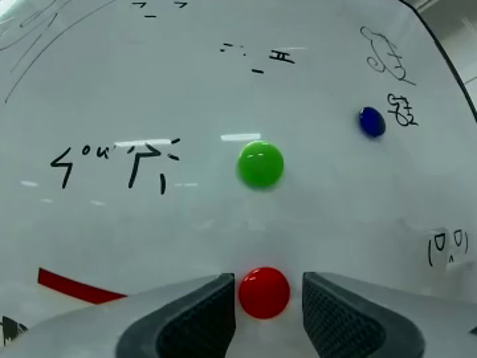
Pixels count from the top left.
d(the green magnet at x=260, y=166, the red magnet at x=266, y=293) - 7.7 centimetres.
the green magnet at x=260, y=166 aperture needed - 3.1 centimetres.
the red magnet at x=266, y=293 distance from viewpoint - 10.7 centimetres.
